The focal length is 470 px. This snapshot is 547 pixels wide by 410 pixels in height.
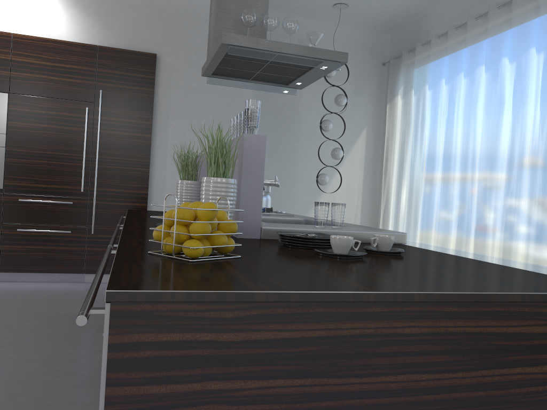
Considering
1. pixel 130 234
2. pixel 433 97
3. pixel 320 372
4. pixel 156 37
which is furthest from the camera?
pixel 433 97

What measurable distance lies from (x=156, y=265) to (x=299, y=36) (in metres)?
5.95

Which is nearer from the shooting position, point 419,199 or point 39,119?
point 39,119

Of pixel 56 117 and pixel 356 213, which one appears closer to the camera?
pixel 56 117

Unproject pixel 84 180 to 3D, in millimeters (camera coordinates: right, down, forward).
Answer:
(-1978, -259, 4949)

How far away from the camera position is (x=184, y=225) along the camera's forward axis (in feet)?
4.31

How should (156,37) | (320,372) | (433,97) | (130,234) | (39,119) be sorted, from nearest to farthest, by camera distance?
(320,372)
(130,234)
(39,119)
(156,37)
(433,97)

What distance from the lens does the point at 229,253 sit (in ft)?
4.85

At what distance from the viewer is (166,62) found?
520 cm

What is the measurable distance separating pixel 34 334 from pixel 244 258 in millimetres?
2488

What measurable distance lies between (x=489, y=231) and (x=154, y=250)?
4122mm

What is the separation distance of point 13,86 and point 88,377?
343 cm

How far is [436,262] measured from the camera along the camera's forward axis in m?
1.60

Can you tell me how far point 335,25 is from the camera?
6670 millimetres

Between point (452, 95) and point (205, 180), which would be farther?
point (452, 95)

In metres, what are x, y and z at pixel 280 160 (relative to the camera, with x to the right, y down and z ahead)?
(0.10, -0.61, 6.51)

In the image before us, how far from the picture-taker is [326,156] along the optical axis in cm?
670

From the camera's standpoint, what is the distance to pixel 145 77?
509 cm

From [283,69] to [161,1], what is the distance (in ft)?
7.45

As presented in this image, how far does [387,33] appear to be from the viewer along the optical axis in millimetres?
6852

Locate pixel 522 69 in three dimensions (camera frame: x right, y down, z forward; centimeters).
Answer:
(231, -126, 439)

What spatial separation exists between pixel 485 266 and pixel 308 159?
5.13m

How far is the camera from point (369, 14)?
618 cm
